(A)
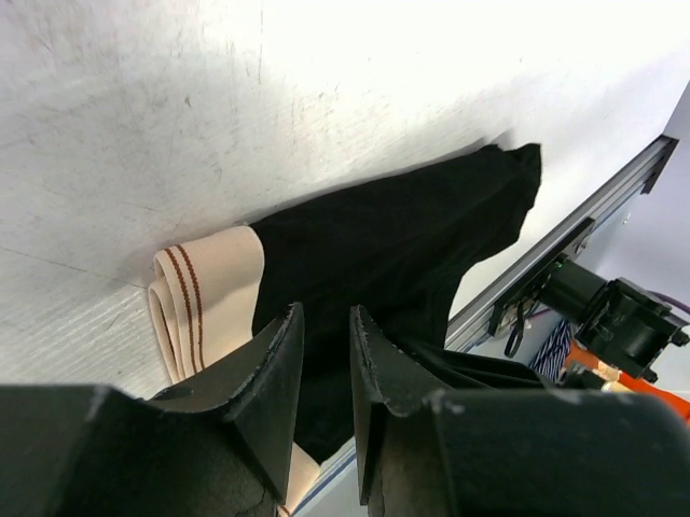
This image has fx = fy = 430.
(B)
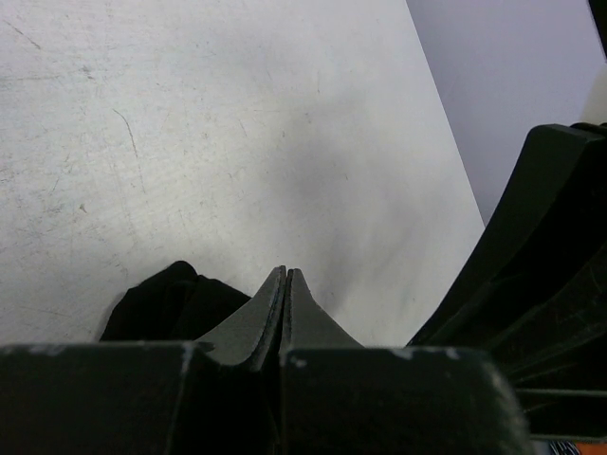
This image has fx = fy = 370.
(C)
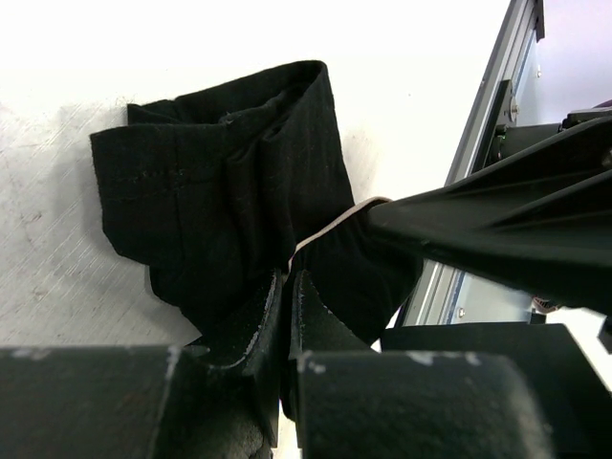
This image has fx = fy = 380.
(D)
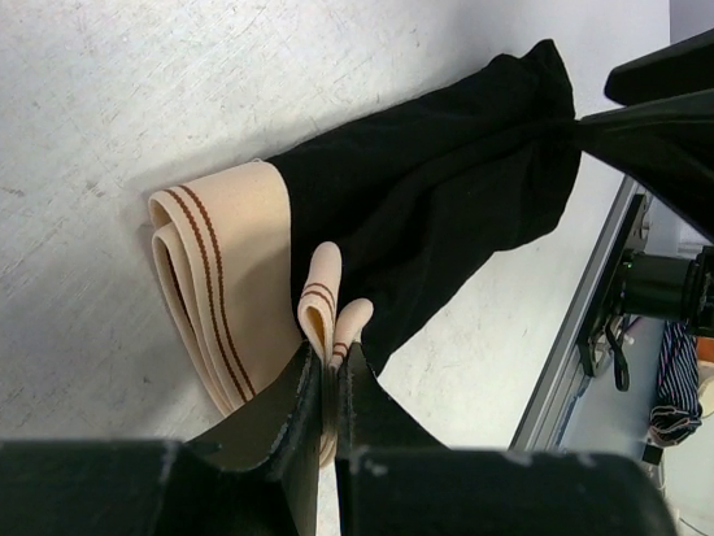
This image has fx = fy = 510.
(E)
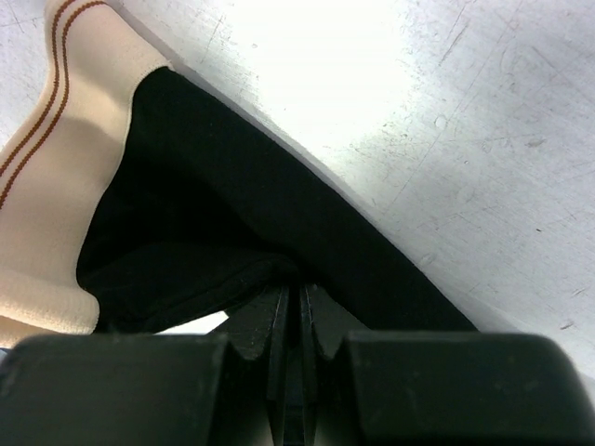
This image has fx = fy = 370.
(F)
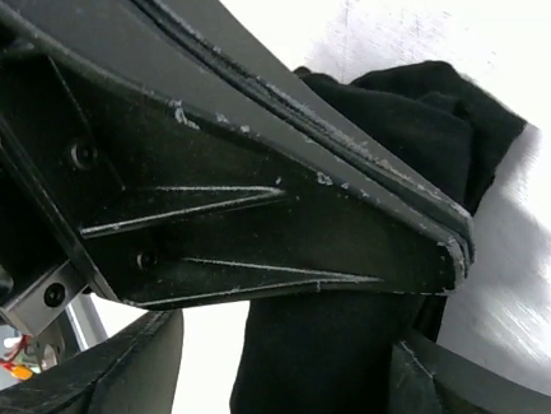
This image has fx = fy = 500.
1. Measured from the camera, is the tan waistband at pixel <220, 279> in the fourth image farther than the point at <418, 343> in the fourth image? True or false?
false
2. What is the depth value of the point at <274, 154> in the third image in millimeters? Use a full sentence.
The distance from the camera to the point at <274, 154> in the third image is 124 mm.
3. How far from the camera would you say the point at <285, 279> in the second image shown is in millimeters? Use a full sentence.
The point at <285, 279> in the second image shown lies at roughly 129 mm from the camera.
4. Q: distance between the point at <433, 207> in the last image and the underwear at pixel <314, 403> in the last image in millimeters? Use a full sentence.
The straight-line distance between the point at <433, 207> in the last image and the underwear at pixel <314, 403> in the last image is 55 mm.
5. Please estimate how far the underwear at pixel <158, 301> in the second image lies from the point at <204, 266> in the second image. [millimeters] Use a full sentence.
A straight line from the underwear at pixel <158, 301> in the second image to the point at <204, 266> in the second image would be 31 mm long.
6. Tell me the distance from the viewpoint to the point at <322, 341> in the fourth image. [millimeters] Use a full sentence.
The camera depth at the point at <322, 341> in the fourth image is 131 mm.
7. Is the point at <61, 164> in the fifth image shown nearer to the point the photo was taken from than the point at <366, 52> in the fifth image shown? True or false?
false
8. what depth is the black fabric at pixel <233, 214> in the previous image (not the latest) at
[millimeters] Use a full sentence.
Measured from the camera, the black fabric at pixel <233, 214> in the previous image (not the latest) is 128 mm away.
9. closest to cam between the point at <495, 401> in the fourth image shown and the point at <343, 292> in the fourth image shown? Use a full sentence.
Of the point at <495, 401> in the fourth image shown and the point at <343, 292> in the fourth image shown, the one in front from the camera's view is the point at <343, 292> in the fourth image shown.
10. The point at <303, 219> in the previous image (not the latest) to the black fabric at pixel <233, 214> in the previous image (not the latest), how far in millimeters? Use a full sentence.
The distance separating the point at <303, 219> in the previous image (not the latest) and the black fabric at pixel <233, 214> in the previous image (not the latest) is roughly 24 mm.
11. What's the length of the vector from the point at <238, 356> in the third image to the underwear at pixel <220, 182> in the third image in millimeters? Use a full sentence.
The straight-line distance between the point at <238, 356> in the third image and the underwear at pixel <220, 182> in the third image is 62 mm.
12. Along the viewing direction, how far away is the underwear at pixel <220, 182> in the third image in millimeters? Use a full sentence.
The camera depth at the underwear at pixel <220, 182> in the third image is 115 mm.
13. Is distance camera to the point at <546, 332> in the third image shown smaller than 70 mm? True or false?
false
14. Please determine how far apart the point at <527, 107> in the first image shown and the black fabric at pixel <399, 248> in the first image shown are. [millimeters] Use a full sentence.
The straight-line distance between the point at <527, 107> in the first image shown and the black fabric at pixel <399, 248> in the first image shown is 134 mm.
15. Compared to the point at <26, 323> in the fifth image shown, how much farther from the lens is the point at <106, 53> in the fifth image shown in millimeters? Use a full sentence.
Subtracting the depth of the point at <26, 323> in the fifth image shown from that of the point at <106, 53> in the fifth image shown gives 22 mm.
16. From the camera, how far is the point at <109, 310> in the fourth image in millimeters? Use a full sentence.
The point at <109, 310> in the fourth image lies at roughly 131 mm from the camera.
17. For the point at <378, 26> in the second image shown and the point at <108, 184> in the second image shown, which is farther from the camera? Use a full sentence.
Of the point at <378, 26> in the second image shown and the point at <108, 184> in the second image shown, the more remote from the camera is the point at <378, 26> in the second image shown.
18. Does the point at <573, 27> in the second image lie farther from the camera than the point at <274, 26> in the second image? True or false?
true
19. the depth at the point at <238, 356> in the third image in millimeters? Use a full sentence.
The photo places the point at <238, 356> in the third image at a depth of 68 mm.
